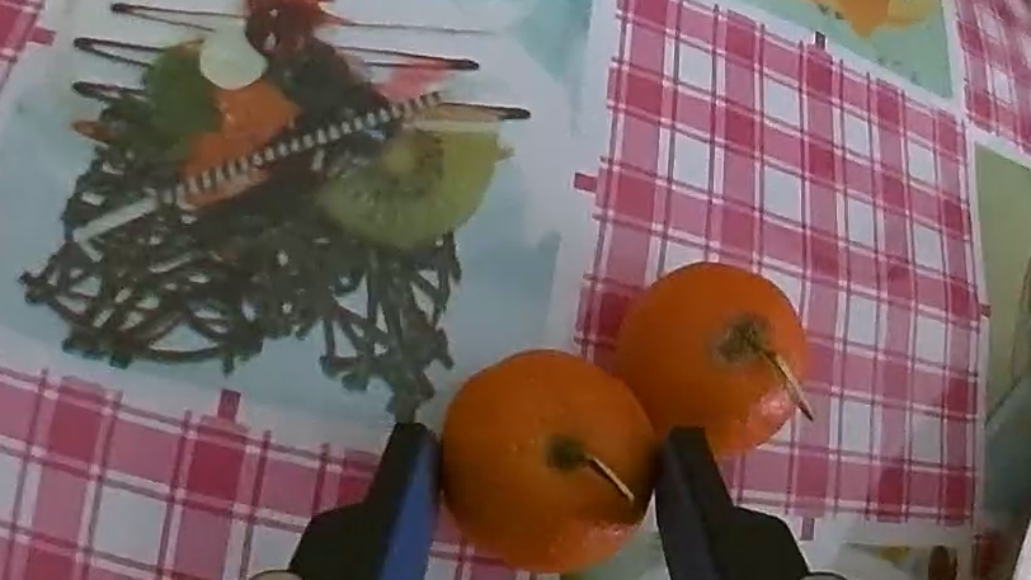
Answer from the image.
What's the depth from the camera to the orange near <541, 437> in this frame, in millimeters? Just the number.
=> 117
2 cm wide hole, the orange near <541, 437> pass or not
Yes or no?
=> no
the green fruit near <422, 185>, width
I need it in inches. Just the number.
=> 0.9
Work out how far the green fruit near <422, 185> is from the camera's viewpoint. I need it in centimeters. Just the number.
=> 15.1
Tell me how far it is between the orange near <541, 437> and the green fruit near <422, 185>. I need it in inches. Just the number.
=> 2.3
